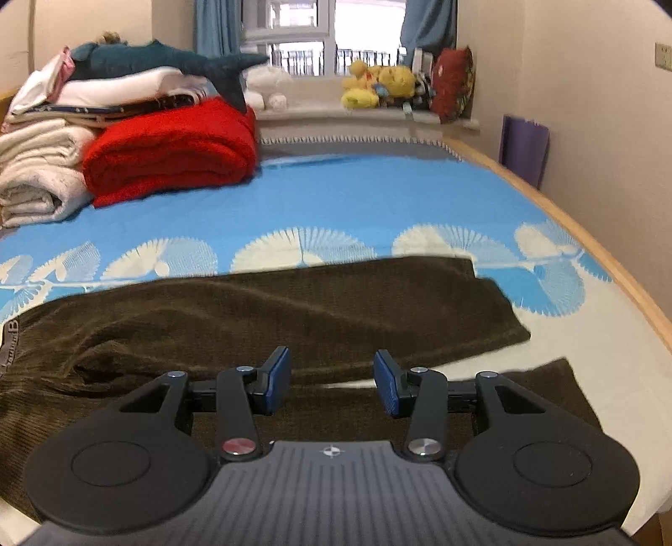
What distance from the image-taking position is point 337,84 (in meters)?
1.678

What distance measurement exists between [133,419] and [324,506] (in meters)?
0.049

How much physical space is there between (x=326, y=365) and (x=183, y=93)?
3.020 feet

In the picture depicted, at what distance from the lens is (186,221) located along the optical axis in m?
0.712

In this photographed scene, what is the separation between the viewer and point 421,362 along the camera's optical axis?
0.388 meters

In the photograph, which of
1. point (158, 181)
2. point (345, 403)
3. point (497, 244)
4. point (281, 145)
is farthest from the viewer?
point (281, 145)

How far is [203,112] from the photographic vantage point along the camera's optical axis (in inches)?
31.69

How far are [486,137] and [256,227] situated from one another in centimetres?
120.9

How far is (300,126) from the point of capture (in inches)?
48.88

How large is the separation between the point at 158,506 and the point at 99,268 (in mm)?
720

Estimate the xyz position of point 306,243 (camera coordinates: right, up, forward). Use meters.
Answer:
(-0.055, 0.078, 0.621)

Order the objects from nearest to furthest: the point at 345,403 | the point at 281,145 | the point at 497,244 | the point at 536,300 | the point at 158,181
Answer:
the point at 345,403, the point at 536,300, the point at 497,244, the point at 158,181, the point at 281,145

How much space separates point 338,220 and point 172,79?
73.5 centimetres

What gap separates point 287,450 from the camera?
57mm

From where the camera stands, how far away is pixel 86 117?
709 mm

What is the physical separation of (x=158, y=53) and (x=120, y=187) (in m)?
0.499

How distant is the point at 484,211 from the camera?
0.747 m

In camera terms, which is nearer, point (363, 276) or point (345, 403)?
point (345, 403)

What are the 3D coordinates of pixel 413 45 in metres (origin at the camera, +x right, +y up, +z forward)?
(0.452, 1.350, 1.376)

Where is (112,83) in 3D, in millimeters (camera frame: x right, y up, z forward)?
(-741, 668, 694)

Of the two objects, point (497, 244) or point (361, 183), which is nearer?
point (497, 244)

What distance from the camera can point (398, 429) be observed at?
31.1 cm

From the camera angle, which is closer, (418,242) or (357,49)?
(418,242)
